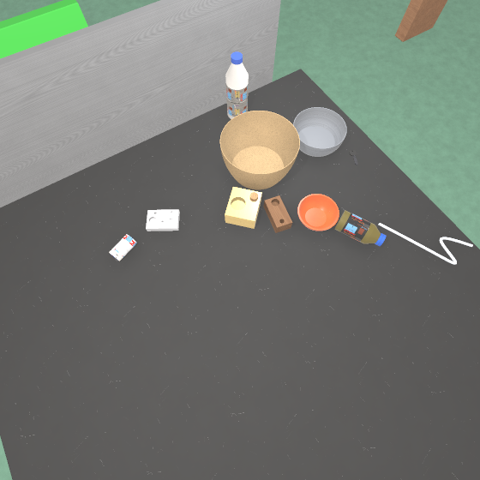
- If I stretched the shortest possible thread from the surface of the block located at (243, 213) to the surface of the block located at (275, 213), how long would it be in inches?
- About 0.4 inches.
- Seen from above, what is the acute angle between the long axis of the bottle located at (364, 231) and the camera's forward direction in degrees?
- About 59°.
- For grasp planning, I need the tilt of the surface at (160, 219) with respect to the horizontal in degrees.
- About 1°.
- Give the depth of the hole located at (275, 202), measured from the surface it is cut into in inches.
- About 0.6 inches.
